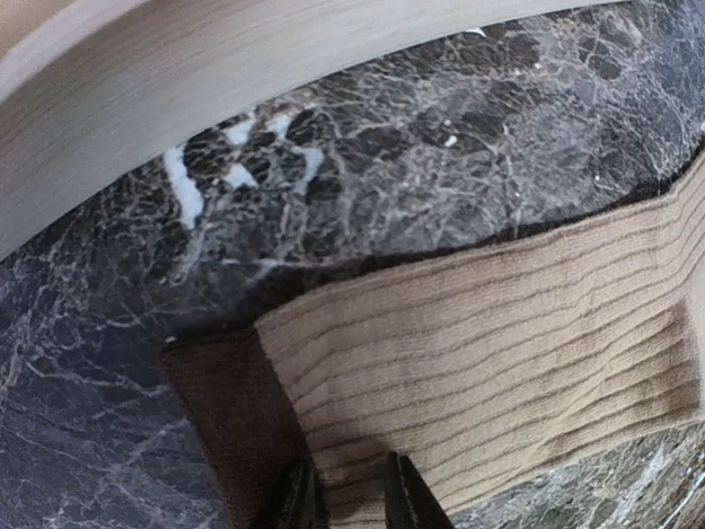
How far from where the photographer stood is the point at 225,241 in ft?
0.29

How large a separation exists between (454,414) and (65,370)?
0.11 metres

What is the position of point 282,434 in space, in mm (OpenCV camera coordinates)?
(-18, 43, 91)

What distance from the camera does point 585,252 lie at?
100 millimetres

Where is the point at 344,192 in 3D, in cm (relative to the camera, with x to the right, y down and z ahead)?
(-0.2, -1.7, 9.1)

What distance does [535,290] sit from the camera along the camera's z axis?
0.10 metres

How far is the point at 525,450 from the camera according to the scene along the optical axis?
101 millimetres

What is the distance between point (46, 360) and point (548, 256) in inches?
5.66

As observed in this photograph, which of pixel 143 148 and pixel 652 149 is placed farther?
pixel 652 149

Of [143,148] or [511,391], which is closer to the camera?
[143,148]

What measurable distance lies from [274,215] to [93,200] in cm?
4.8

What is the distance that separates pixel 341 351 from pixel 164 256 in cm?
4.9

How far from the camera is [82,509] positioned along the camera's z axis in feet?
0.29

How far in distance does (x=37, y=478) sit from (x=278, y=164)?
0.420 feet

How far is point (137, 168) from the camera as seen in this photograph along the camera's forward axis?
3.26 inches

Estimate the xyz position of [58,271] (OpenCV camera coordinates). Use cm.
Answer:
(-7.7, 0.2, 8.2)

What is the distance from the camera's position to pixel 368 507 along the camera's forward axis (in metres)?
0.10

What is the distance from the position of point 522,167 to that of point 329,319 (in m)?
0.07

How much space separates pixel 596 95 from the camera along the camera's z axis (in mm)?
98

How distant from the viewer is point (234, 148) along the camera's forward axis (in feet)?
0.28

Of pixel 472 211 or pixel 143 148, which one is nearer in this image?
pixel 143 148
